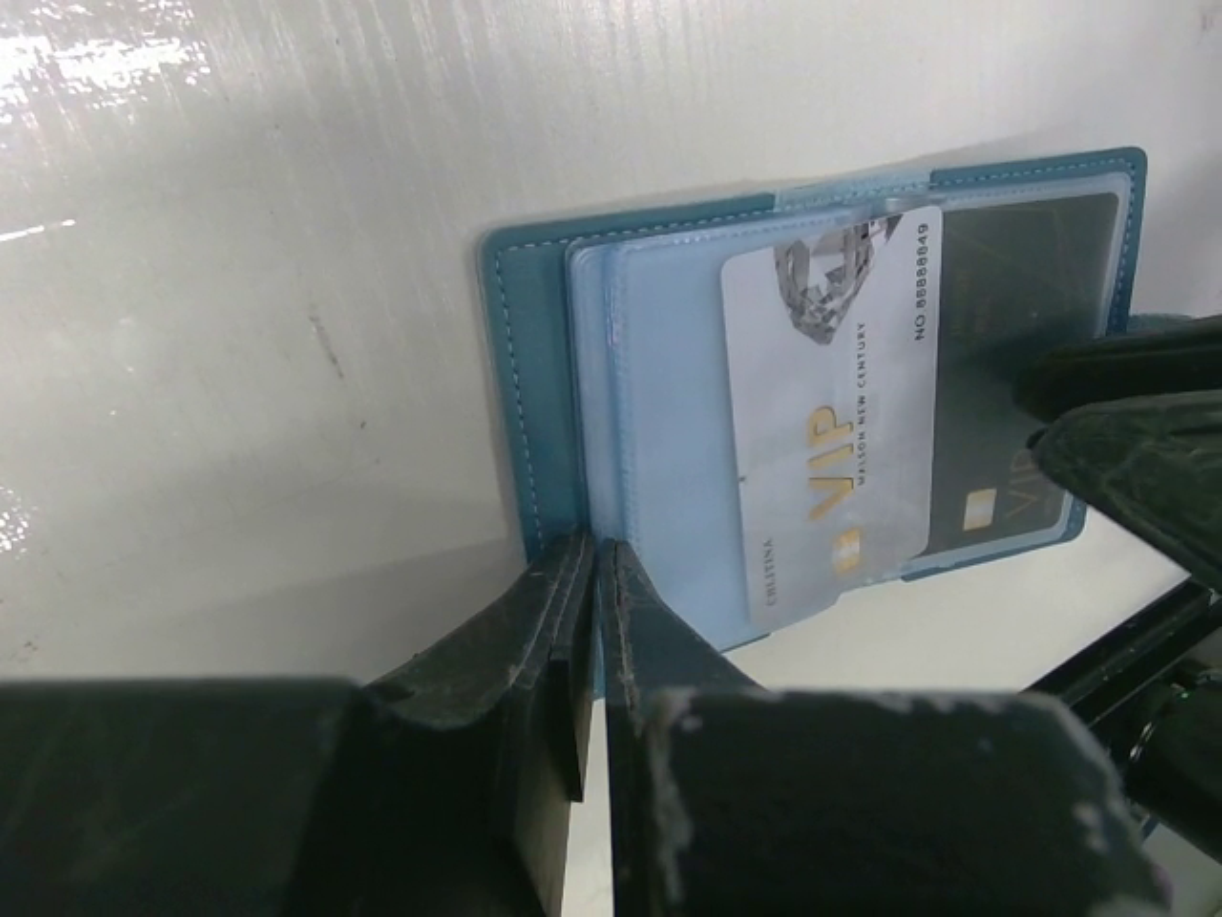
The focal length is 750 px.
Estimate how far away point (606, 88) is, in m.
0.127
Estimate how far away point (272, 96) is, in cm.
10.5
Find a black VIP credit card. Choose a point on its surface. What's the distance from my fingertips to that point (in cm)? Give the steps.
Where the fingertips would meet: at (596, 547), depth ≈ 15.0 cm
Black VIP credit card: at (1024, 266), depth ≈ 16.5 cm
Forward = object depth − fingertip depth = 16.5 − 15.0 = 1.5 cm
Right of the fingertips ≈ 9.5 cm
Down from the fingertips ≈ -6.1 cm
Straight-line distance = √(forward² + right² + down²) = √(1.5² + 9.5² + (-6.1)²) = 11.4 cm
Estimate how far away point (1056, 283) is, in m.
0.170
